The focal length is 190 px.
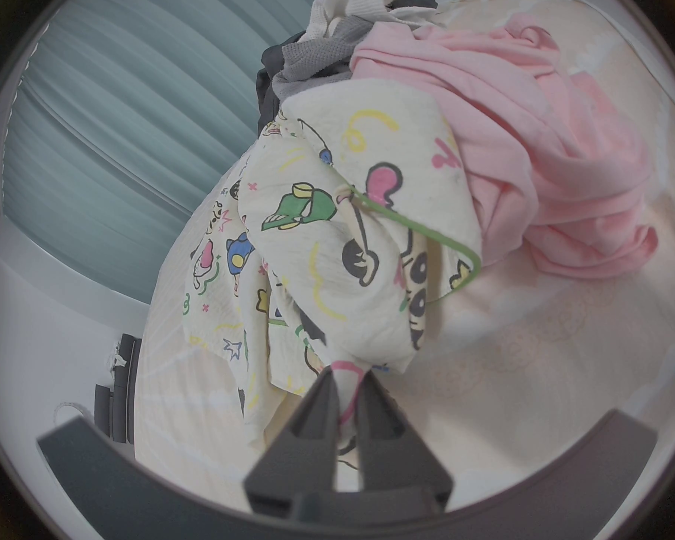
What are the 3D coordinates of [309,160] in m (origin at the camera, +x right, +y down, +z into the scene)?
(-0.018, -0.068, 0.109)

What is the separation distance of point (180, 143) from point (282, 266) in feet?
4.76

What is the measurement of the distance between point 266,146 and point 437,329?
0.19 meters

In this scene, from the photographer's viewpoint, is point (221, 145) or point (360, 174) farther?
point (221, 145)

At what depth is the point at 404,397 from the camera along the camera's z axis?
84mm

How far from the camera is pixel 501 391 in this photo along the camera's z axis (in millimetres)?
60

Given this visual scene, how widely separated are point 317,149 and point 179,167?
4.891 ft

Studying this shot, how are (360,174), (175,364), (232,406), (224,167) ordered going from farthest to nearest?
1. (224,167)
2. (175,364)
3. (232,406)
4. (360,174)

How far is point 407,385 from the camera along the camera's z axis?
86mm

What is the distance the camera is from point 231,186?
195 millimetres

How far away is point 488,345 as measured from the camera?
0.235ft

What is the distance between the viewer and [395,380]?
0.09 m

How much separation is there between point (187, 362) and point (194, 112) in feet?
4.31

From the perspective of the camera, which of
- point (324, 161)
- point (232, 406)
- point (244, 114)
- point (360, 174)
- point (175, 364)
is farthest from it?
point (244, 114)

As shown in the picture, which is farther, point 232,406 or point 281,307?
point 232,406

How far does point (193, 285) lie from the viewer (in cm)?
17.1

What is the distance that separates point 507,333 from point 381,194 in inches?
3.33

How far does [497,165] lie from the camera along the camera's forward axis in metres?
0.05

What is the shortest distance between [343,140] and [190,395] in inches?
13.84

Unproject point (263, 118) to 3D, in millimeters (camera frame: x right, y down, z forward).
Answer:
(-139, -281, 287)

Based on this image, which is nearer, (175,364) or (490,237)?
(490,237)

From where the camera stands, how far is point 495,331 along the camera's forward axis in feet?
0.24

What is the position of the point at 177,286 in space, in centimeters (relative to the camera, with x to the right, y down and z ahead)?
(-49.7, 5.3, 49.5)
